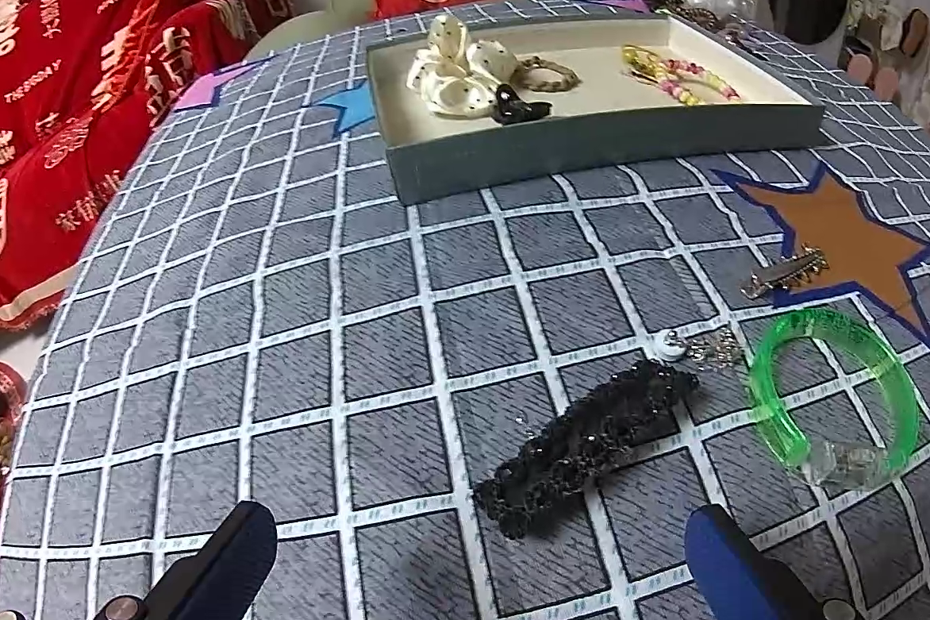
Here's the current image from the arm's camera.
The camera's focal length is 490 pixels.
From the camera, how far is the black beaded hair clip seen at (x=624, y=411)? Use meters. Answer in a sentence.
The distance between the lens and the black beaded hair clip seen at (x=624, y=411) is 0.154 meters.
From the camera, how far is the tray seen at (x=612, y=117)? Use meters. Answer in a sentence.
The distance between the lens and the tray seen at (x=612, y=117) is 0.223 meters.
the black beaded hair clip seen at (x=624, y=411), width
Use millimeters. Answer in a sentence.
Measured across, the black beaded hair clip seen at (x=624, y=411) comes to 23 millimeters.
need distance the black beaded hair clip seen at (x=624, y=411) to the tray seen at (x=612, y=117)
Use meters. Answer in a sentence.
Measured in 3D, the distance from the black beaded hair clip seen at (x=624, y=411) to the tray seen at (x=612, y=117) is 0.159 meters.
